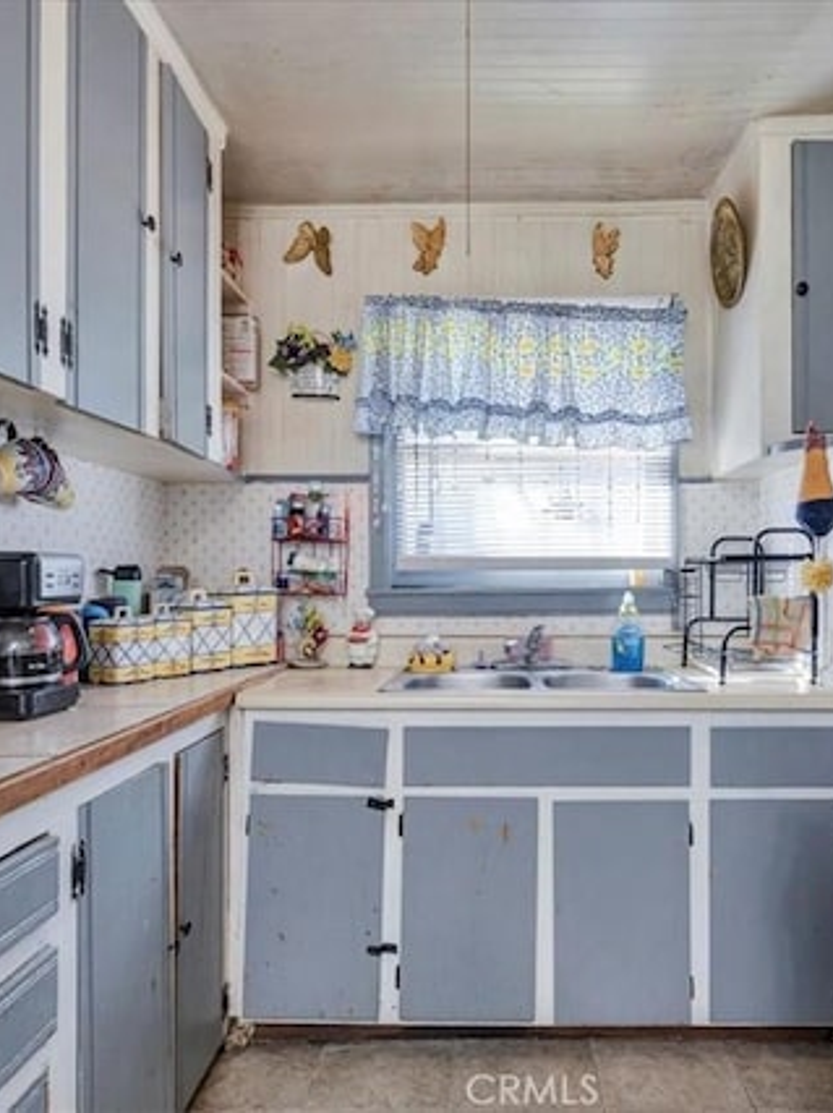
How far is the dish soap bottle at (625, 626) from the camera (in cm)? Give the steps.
Edges: (629, 589), (626, 672)
Physical size ≈ 26.7 cm
Apparent size = √((629 - 626)² + (672 - 589)²) = 83 px
Focal length ≈ 750 px
Distance = focal length · physical size / apparent size = 750 · 26.7 / 83 = 241.3 cm
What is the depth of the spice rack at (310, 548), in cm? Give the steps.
Edges: (314, 487), (314, 595)
Physical size ≈ 38.1 cm
Apparent size = 595 - 487 = 108 px
Distance = focal length · physical size / apparent size = 750 · 38.1 / 108 = 264.6 cm
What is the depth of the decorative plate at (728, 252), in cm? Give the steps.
Edges: (728, 196), (728, 309)
Physical size ≈ 36.4 cm
Apparent size = 309 - 196 = 113 px
Distance = focal length · physical size / apparent size = 750 · 36.4 / 113 = 241.6 cm
